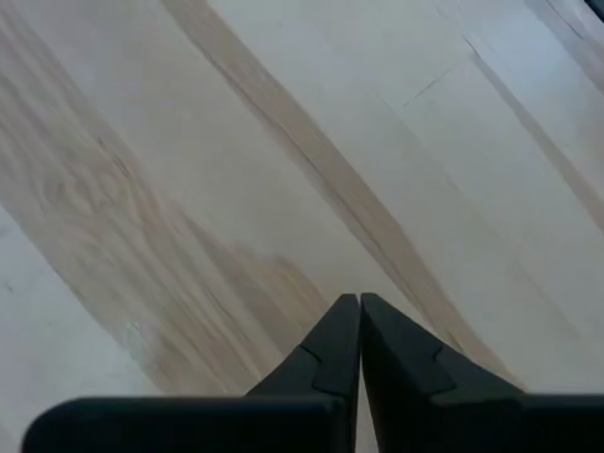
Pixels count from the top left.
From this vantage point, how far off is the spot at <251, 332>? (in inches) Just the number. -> 5.8
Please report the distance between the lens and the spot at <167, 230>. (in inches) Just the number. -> 5.9
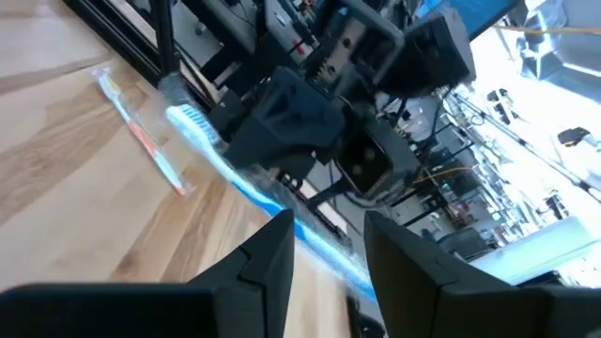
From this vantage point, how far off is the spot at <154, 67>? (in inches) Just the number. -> 19.3
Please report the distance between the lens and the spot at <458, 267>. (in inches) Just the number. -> 2.6
